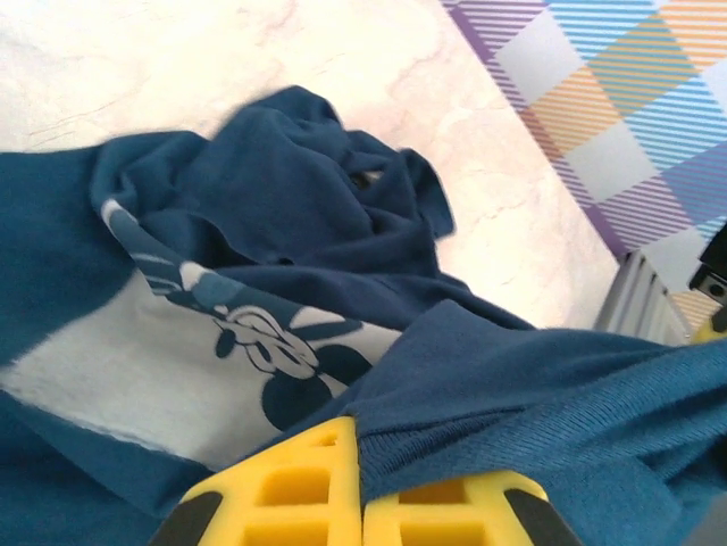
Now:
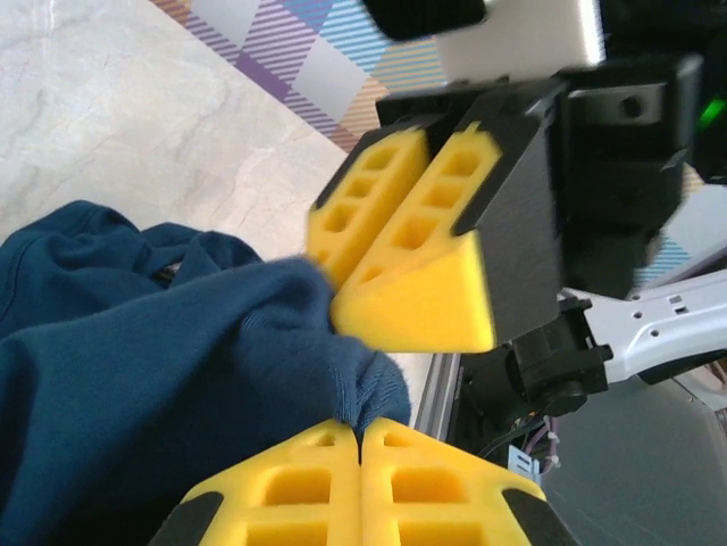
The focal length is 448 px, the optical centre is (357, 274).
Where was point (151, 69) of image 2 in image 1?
[384, 0]
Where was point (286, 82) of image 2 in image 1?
[491, 49]
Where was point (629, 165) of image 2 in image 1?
out of view
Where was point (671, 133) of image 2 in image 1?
out of view
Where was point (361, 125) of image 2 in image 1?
[552, 114]
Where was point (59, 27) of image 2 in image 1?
out of view
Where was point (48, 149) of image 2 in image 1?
[292, 49]
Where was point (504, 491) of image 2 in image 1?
on the gripper
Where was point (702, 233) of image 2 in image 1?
out of view
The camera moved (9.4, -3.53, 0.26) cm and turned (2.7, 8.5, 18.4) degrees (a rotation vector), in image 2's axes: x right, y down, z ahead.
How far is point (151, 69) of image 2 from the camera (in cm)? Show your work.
Match in image 1: (384, 0)
Lens distortion: small
Without the rotation = (384, 0) rotated by (-2.7, -8.5, -18.4) degrees = (235, 40)
Disparity in x = 235 - 151 = 84 px
Pixels from centre = 235 - 357 = -122 px
Depth = (focal length · move right - pixels from centre · move ahead) / disparity = (448 · 9.4 - (-122) · 0.26) / 84 = (4211.2 - (-31.72)) / 84 = 4242.92 / 84 = 50.5 cm
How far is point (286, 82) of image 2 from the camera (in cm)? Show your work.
Match in image 1: (491, 49)
Lens distortion: small
Without the rotation = (491, 49) rotated by (-2.7, -8.5, -18.4) degrees = (350, 60)
Disparity in x = 350 - 286 = 64 px
Pixels from centre = 350 - 357 = -7 px
Depth = (focal length · move right - pixels from centre · move ahead) / disparity = (448 · 9.4 - (-7) · 0.26) / 64 = (4211.2 - (-1.82)) / 64 = 4213.02 / 64 = 65.8 cm
